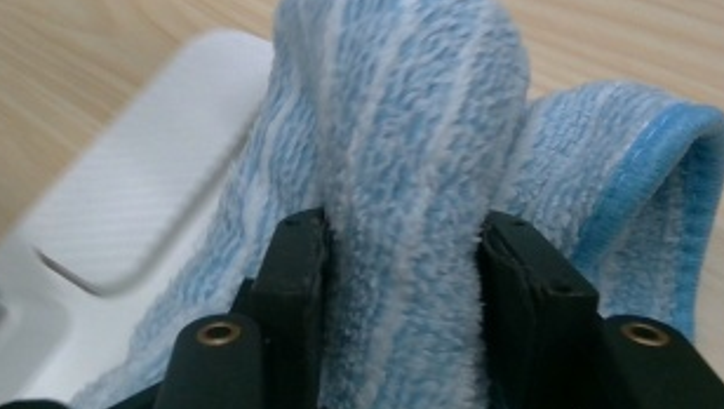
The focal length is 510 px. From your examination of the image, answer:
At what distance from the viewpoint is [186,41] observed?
7.93 inches

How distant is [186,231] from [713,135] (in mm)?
135

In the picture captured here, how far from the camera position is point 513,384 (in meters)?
0.074

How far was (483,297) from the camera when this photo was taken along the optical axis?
0.275 feet

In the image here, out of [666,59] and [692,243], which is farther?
[666,59]

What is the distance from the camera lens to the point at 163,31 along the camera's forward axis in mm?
206

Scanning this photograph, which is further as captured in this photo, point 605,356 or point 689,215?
point 689,215

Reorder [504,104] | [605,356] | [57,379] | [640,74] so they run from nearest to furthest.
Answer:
[605,356] → [504,104] → [57,379] → [640,74]

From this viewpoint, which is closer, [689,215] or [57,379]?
[689,215]

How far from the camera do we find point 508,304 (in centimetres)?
7.5

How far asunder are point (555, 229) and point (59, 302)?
13.8 cm

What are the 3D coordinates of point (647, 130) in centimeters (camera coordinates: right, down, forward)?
(4.8, -1.2, 8.7)

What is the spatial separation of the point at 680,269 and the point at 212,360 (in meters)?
0.096

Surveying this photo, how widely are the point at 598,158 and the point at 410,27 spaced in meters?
0.040

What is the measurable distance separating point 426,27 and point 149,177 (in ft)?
0.380

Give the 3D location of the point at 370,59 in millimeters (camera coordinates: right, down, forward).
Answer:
(1, -25, 90)

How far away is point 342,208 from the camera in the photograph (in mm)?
89

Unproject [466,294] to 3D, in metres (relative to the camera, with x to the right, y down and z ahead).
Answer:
(0.017, 0.014, 0.081)

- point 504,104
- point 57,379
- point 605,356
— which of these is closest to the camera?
point 605,356

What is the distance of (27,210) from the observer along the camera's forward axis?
0.166 metres

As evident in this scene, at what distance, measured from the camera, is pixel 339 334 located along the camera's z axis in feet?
0.275

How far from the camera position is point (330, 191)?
93 mm

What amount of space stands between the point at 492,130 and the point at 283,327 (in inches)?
1.82
